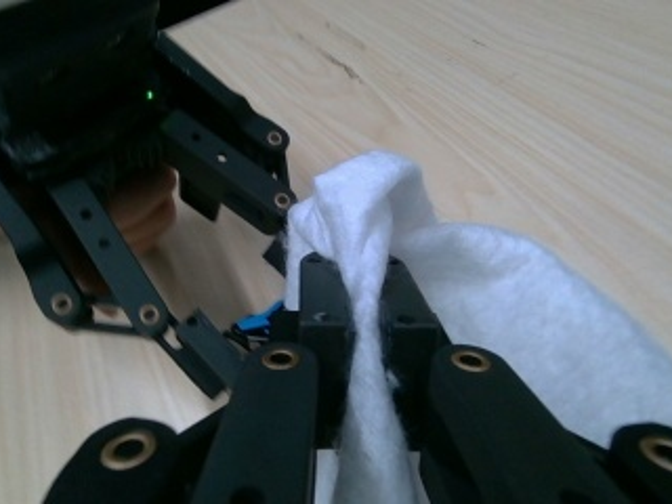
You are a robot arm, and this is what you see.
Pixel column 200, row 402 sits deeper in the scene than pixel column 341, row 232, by 8 centimetres.
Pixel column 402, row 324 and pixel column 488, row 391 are 2 centimetres apart.
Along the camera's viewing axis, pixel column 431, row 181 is 24 centimetres out.
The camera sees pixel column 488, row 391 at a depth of 6 centimetres.
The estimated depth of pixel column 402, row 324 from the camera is 8 centimetres.
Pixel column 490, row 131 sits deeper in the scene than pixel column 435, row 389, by 19 centimetres.
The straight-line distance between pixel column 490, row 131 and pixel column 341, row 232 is 19 centimetres.
